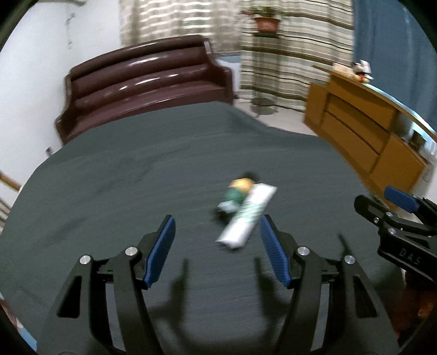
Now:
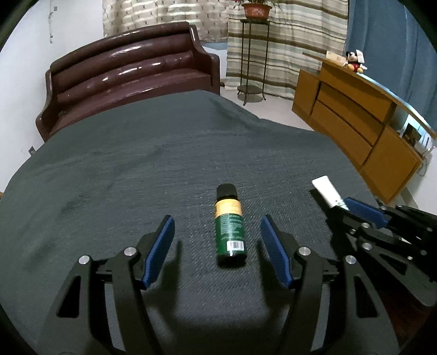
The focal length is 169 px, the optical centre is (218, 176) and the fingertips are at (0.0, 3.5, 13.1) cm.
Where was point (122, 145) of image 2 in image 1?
[136, 149]
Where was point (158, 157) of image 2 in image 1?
[169, 160]
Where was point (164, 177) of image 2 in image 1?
[173, 179]
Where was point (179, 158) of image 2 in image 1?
[189, 161]
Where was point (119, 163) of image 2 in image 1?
[131, 166]
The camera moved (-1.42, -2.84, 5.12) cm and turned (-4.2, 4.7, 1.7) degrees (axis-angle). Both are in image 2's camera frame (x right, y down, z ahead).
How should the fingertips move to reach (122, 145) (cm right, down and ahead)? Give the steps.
Match in image 1: (136, 149)
Lens distortion: too large to triangulate
Estimated depth ≈ 23.0 cm
Right of the camera ≈ -15.0 cm
Down from the camera ≈ -4.8 cm
From the fingertips = (right, down, depth) − fingertips = (-15.0, -4.8, 23.0) − (0.0, 3.5, 13.1) = (-15.0, -8.3, 9.9) cm
Between the fingers? no
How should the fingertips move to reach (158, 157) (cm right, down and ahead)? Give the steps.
Match in image 1: (169, 160)
Lens distortion: small
With the camera's turn undone = (169, 160) rotated by (4.2, -4.7, -1.7) degrees = (152, 148)
Parallax in y = 148 − 157 = -9 px, too small to triangulate
Estimated depth ≈ 20.6 cm
Right of the camera ≈ -7.7 cm
Down from the camera ≈ -2.3 cm
From the fingertips = (right, down, depth) − fingertips = (-7.7, -2.3, 20.6) − (0.0, 3.5, 13.1) = (-7.7, -5.8, 7.5) cm
Between the fingers? no
